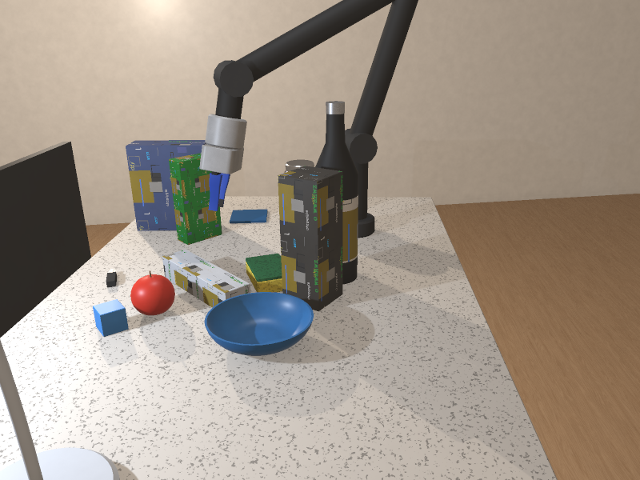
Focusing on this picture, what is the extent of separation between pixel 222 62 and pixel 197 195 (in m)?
0.27

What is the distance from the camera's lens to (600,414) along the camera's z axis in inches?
79.82

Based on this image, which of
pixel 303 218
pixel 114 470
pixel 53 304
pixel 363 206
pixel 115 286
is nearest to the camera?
pixel 114 470

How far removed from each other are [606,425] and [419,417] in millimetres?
1688

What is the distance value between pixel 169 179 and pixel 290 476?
2.544 feet

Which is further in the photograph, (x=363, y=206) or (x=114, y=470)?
(x=363, y=206)

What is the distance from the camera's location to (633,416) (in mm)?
2013

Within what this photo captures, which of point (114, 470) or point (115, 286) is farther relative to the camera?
point (115, 286)

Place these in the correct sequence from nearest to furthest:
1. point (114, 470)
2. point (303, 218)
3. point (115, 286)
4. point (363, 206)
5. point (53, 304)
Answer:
point (114, 470) → point (303, 218) → point (53, 304) → point (115, 286) → point (363, 206)

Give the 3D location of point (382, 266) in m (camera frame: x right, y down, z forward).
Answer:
(0.116, 0.048, 1.017)

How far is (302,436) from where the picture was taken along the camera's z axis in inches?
23.51

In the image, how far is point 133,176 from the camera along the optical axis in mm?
1166

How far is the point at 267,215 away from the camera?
1298 mm

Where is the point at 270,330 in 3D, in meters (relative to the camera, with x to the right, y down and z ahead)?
(-0.071, 0.130, 0.800)

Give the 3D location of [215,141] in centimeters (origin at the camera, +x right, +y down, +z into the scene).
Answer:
(-18.9, -17.9, 100.1)

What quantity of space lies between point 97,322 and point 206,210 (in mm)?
387

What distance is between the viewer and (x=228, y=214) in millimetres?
1307

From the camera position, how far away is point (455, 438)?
59.1 cm

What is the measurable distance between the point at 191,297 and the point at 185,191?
268mm

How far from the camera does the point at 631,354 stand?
2.39 meters

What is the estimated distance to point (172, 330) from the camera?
31.95 inches

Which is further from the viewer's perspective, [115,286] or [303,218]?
[115,286]

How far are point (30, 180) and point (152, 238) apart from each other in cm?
34.4
